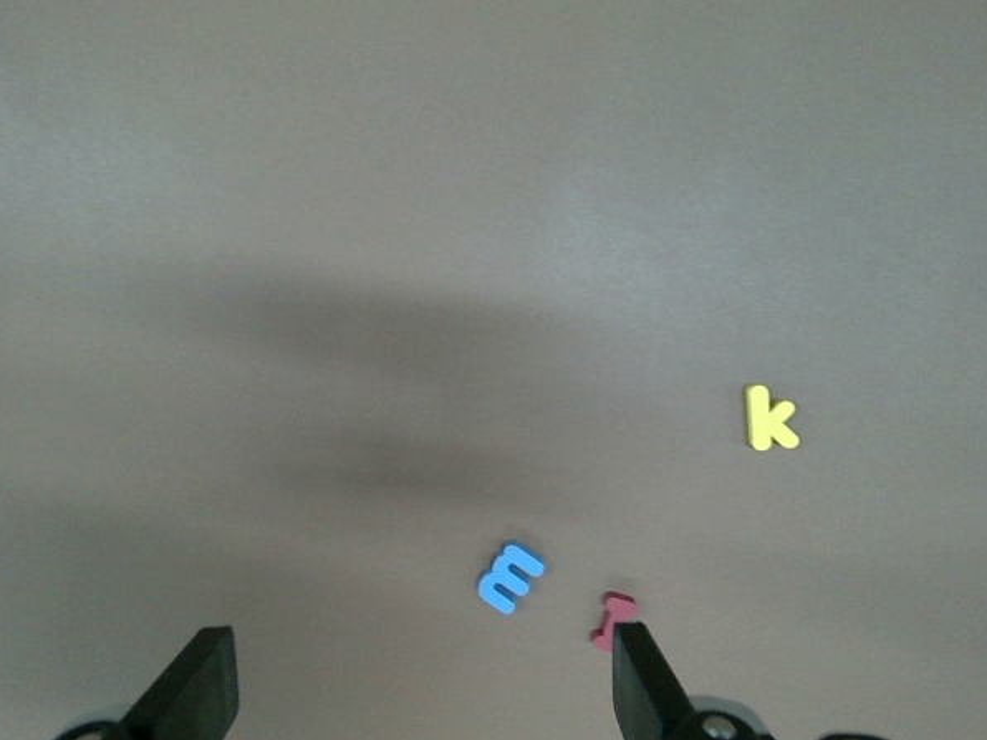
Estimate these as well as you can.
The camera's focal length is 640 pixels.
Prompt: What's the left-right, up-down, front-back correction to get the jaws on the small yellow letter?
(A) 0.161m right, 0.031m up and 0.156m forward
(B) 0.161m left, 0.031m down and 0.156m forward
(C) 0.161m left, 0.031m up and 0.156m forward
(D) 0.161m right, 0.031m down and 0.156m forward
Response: (A) 0.161m right, 0.031m up and 0.156m forward

